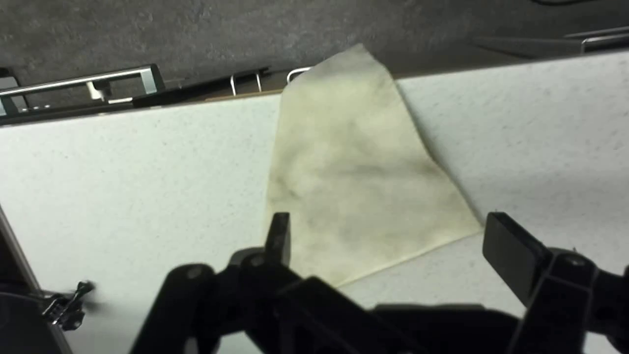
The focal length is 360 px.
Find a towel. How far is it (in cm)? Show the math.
Position in the image: (353, 187)
Opposite edges: (287, 86), (394, 264)
Size in the image = √((394 - 287)² + (264 - 86)²) = 208 px
True size ≈ 20.4 cm
Depth = focal length × true size / size in the image = 360 × 20.4 / 208 = 35.3 cm
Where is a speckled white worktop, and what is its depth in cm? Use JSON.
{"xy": [162, 197], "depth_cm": 41.9}
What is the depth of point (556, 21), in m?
1.004
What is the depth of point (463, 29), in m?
1.070
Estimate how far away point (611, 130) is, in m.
0.275
